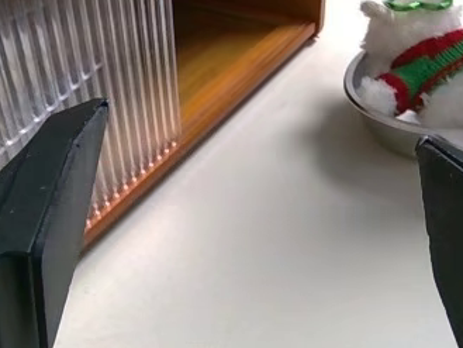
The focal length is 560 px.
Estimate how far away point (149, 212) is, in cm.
32.1
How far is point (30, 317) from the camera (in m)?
0.073
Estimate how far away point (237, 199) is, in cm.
33.1
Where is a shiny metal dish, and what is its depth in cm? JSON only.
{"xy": [397, 134], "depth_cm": 33.6}
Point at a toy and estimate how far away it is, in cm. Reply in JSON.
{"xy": [438, 72], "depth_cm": 33.8}
